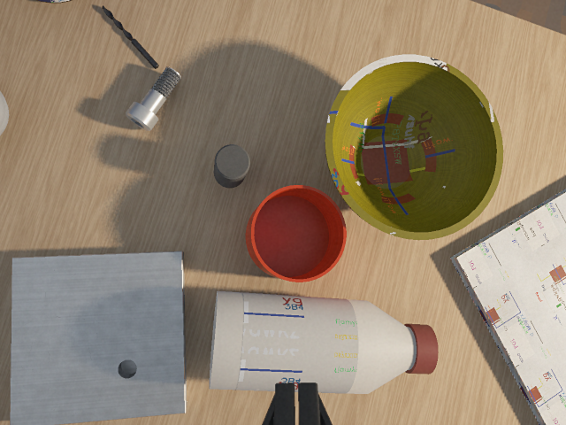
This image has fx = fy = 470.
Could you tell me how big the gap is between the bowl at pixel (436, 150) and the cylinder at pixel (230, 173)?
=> 4.5 centimetres
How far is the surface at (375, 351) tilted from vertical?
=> 86 deg
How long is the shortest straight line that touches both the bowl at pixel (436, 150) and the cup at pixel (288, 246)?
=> 0.5 centimetres
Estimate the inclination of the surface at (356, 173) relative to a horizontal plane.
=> 46 deg
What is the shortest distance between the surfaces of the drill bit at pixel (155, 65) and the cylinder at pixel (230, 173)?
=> 7.4 centimetres
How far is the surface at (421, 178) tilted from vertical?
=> 44 deg
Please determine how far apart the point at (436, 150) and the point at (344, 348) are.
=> 15.1 centimetres
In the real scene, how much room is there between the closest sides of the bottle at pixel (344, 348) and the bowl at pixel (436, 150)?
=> 4.4 centimetres
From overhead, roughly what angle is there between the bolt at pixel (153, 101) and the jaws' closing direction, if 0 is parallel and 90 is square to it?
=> 57 deg
